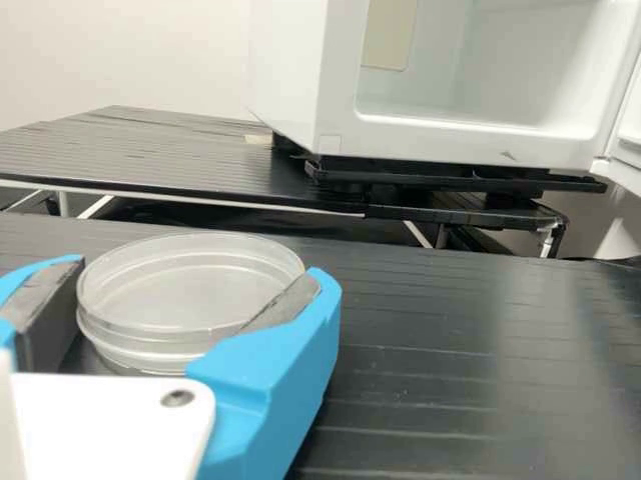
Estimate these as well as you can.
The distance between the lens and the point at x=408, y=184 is 33 centimeters.
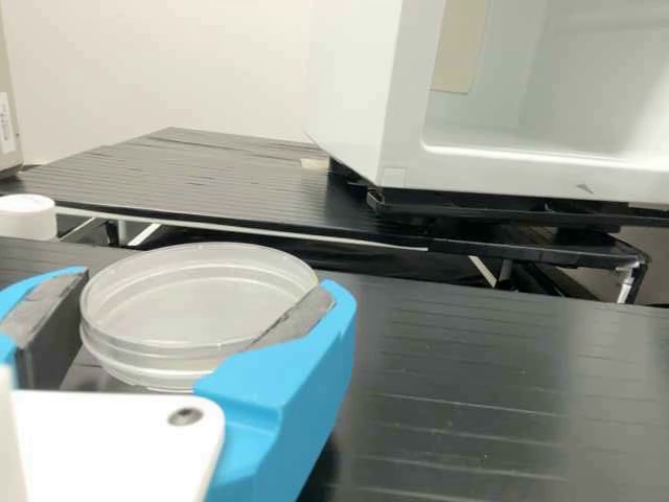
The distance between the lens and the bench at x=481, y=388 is 17 centimeters.
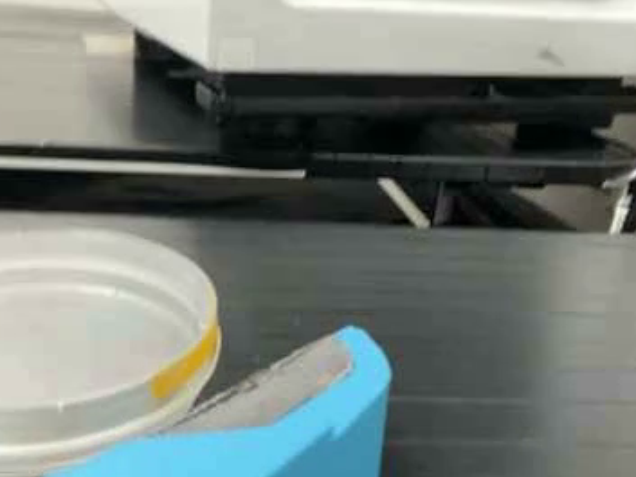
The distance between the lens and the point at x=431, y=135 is 38 centimeters.
